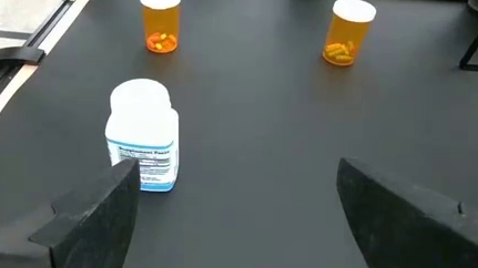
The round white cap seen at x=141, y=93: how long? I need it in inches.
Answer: 1.5
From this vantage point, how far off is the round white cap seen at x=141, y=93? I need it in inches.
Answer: 9.7
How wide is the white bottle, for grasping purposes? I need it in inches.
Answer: 2.0
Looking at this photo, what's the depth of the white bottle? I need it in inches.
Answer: 9.6
